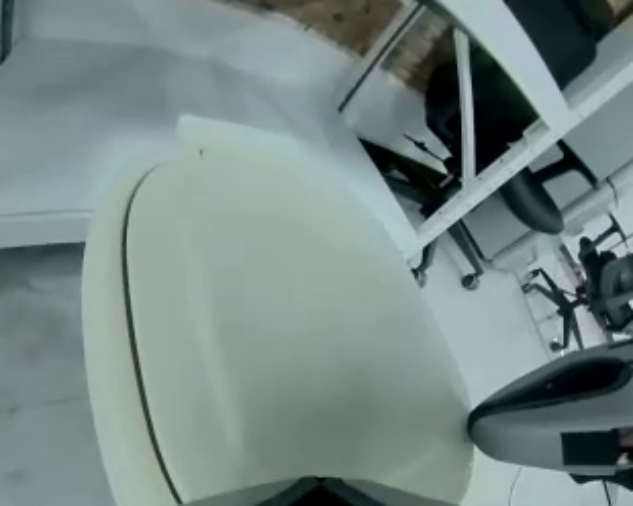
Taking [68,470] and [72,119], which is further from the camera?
[72,119]

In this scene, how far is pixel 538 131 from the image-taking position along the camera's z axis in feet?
1.797

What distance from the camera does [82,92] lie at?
49.5 centimetres

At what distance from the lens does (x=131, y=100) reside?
0.545 m

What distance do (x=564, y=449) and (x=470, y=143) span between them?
78.3 cm

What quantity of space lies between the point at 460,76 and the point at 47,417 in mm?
1195

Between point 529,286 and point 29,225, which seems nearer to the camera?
point 29,225

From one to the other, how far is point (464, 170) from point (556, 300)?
5.021ft

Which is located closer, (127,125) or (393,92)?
(127,125)

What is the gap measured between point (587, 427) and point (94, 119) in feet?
2.279

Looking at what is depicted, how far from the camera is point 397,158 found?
1402 mm

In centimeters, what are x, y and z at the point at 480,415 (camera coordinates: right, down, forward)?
(9.2, 8.4, 14.0)

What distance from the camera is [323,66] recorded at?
39.12 inches

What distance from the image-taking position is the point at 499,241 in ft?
4.797

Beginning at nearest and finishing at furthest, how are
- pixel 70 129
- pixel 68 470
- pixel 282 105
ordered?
pixel 68 470 < pixel 70 129 < pixel 282 105

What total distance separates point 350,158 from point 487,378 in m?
0.879

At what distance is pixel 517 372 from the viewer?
3.647ft

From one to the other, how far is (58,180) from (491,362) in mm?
1331

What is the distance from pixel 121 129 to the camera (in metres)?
0.485

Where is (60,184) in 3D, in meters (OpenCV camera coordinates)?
(-0.351, -0.115, 0.365)

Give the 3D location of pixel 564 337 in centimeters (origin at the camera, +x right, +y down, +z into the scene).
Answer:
(151.0, 42.9, 152.9)

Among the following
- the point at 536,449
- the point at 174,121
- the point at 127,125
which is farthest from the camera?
the point at 174,121

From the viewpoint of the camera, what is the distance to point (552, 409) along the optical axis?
110mm
